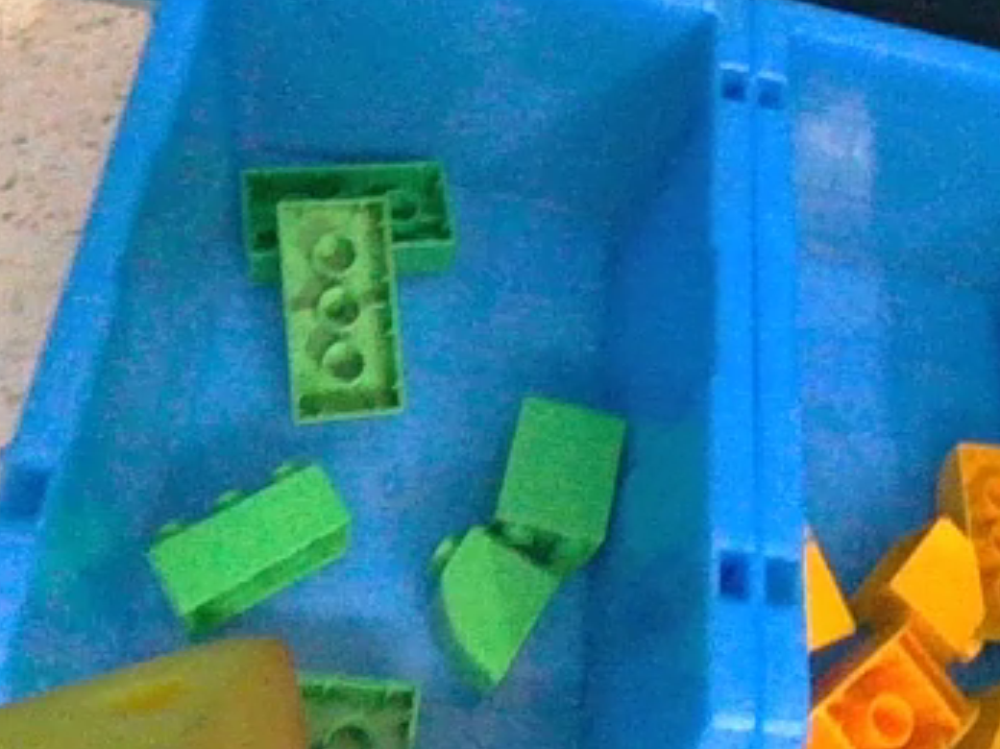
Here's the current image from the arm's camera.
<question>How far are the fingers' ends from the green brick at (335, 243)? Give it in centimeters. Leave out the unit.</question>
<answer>27</answer>
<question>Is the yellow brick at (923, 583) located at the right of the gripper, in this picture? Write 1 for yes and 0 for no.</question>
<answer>1</answer>
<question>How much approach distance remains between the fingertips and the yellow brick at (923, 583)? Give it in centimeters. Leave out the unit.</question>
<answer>19</answer>
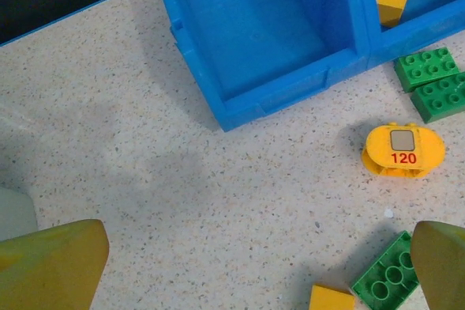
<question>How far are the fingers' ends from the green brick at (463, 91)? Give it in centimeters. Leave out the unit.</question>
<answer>28</answer>
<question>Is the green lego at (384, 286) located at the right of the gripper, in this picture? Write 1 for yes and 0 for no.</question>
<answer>1</answer>
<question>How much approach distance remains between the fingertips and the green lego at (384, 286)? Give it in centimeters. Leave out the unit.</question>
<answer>9</answer>
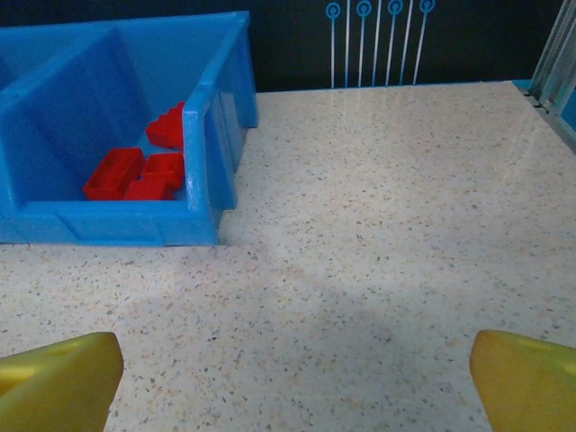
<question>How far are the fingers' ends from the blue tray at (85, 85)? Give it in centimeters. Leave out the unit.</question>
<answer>32</answer>
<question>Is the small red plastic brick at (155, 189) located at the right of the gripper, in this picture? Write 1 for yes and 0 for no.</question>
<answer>0</answer>
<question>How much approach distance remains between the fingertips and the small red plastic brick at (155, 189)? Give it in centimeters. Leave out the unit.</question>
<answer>20</answer>
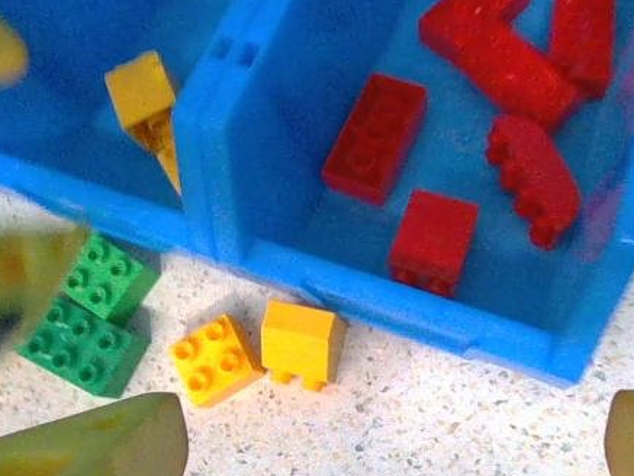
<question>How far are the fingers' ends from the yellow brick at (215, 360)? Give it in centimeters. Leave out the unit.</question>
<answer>19</answer>
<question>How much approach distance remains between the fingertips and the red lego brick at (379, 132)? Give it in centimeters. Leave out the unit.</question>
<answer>21</answer>
